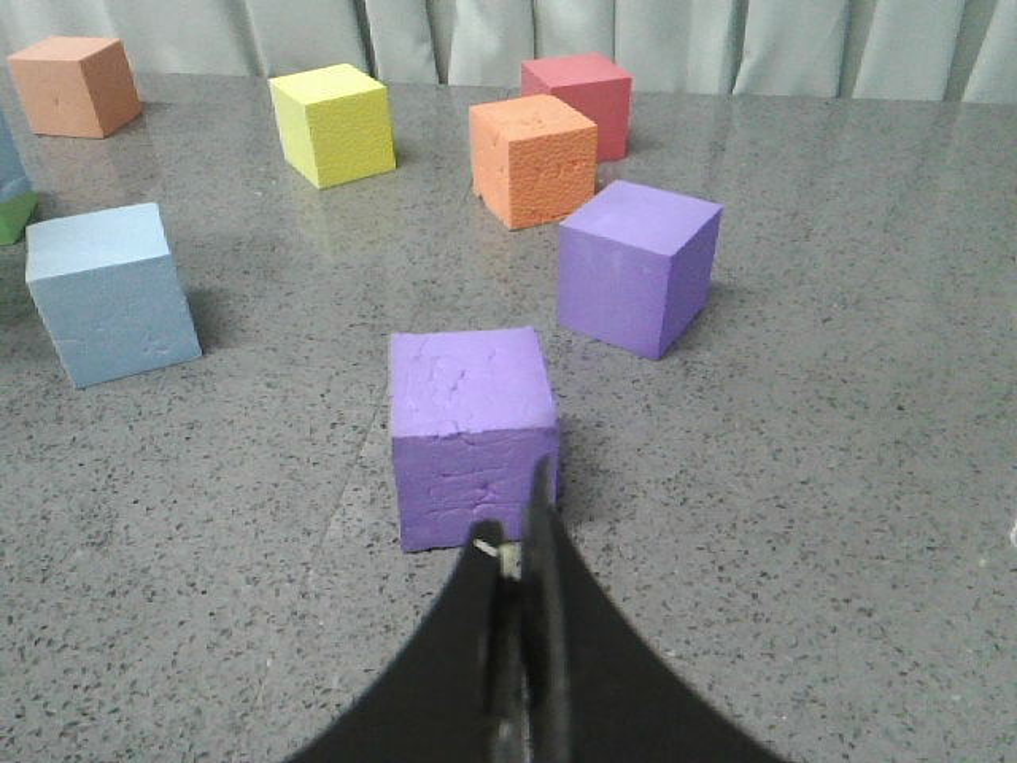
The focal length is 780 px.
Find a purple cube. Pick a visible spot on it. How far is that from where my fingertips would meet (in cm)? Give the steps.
Where the fingertips would meet: at (523, 577), depth ~ 11.7 cm
Purple cube: at (638, 247), depth ~ 35.9 cm
Ahead = object depth - fingertip depth = 35.9 - 11.7 = 24.2 cm
Right of the fingertips ~ 5.9 cm
Down from the fingertips ~ -8.5 cm
Total distance = sqrt(ahead**2 + right**2 + down**2) = sqrt(24.2**2 + 5.9**2 + (-8.5)**2) = 26.3 cm
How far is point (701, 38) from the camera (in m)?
0.673
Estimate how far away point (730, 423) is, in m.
0.352
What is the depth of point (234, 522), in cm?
31.0
